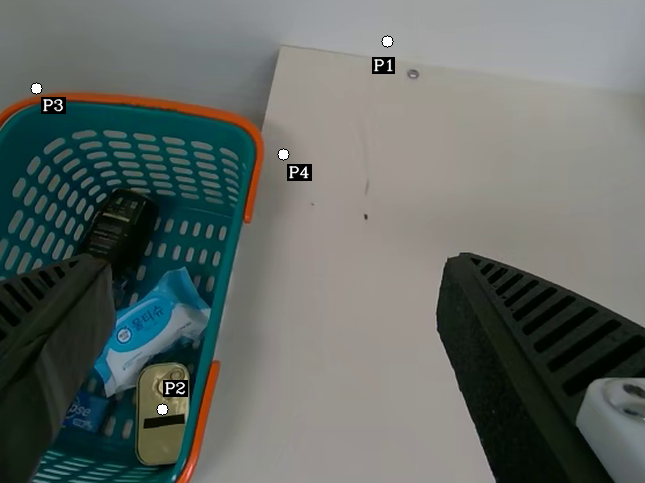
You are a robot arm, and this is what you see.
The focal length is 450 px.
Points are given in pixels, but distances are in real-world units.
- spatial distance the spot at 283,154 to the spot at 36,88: 367 mm
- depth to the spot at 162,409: 479 mm
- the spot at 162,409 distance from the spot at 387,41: 495 mm
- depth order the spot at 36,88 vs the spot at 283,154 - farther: the spot at 36,88
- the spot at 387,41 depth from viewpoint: 543 mm
